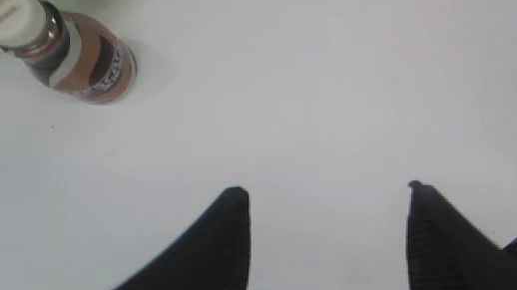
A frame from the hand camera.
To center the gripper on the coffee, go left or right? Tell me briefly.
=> Left.
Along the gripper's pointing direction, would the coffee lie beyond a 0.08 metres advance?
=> Yes
